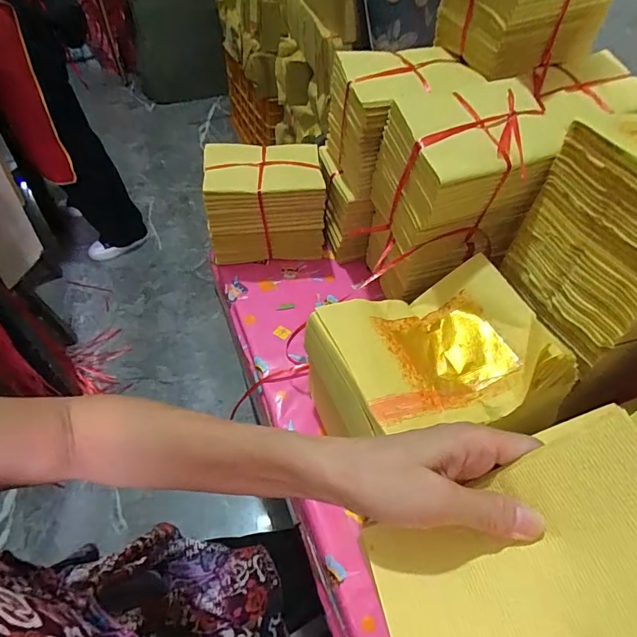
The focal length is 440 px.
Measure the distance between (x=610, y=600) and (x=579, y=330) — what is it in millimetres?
288

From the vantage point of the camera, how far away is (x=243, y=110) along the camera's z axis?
2139 mm

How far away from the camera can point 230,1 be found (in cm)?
196.5

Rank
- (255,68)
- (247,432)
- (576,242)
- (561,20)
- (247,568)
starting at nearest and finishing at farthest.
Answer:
(247,432)
(576,242)
(561,20)
(247,568)
(255,68)

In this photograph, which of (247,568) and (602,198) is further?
(247,568)

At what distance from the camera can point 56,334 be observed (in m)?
1.440

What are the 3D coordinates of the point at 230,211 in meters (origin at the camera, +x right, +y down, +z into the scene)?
(-0.118, -0.144, 0.596)

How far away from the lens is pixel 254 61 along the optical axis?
180.9 centimetres

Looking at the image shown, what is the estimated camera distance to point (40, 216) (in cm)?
180.3

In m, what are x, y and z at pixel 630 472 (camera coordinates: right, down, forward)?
(0.153, 0.076, 0.211)

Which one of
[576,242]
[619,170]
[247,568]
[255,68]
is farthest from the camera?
[255,68]

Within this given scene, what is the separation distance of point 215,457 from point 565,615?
0.208 meters

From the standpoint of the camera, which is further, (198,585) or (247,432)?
(198,585)

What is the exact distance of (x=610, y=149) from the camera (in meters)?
0.364

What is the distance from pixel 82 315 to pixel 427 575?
1569 mm

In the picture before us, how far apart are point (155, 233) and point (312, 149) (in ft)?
4.374

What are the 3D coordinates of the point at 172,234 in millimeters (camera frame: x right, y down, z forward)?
(-592, -338, 1805)

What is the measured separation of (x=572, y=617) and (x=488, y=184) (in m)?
0.366

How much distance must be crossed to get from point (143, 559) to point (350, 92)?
1.904ft

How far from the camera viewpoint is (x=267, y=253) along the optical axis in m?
0.664

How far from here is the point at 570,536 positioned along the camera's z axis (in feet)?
0.722

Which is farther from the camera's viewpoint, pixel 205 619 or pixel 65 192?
pixel 65 192

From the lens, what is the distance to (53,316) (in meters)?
1.505
